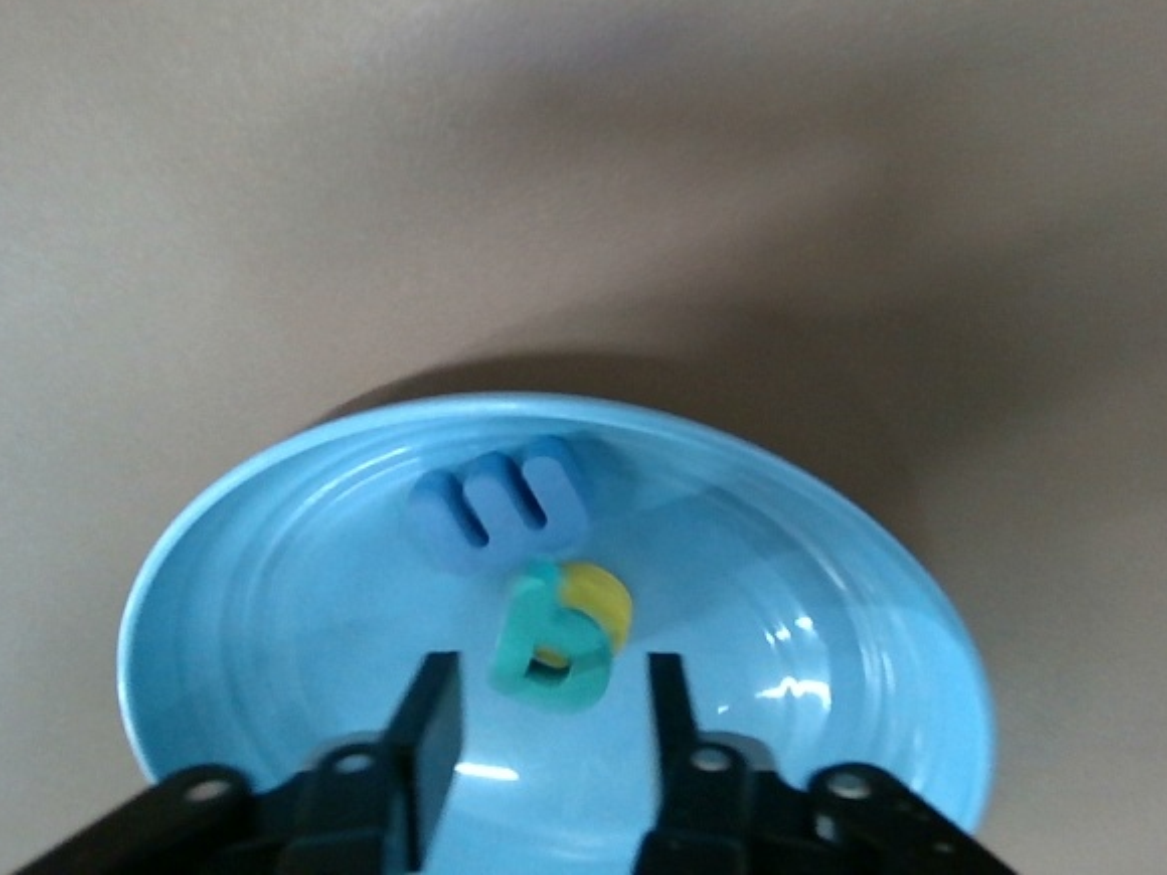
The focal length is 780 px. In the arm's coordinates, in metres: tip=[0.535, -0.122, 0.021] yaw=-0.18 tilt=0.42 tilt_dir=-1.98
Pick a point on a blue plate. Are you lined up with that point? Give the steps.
Blue plate: pixel (252, 614)
Where the gripper would land: (556, 666)
Offset right in the image ≈ -0.075 m
Offset up in the image ≈ 0.002 m
Image right, in the arm's axes = (cos(yaw), sin(yaw)) = (cos(-0.18), sin(-0.18)) = (0.984, -0.179)
Image up, in the arm's axes = (-sin(yaw), cos(yaw)) = (0.179, 0.984)
Move = offset right × image right + offset up × image up = -0.075 × (0.984, -0.179) + 0.002 × (0.179, 0.984) = (-0.073, 0.015) m
New position = tip + move = (0.535, -0.122) + (-0.073, 0.015) = (0.462, -0.107) m
Length of the move = √((-0.073)² + 0.015²) = 0.075 m
Lined up (within 0.02 m)? 0.075 ≥ 0.02, so no
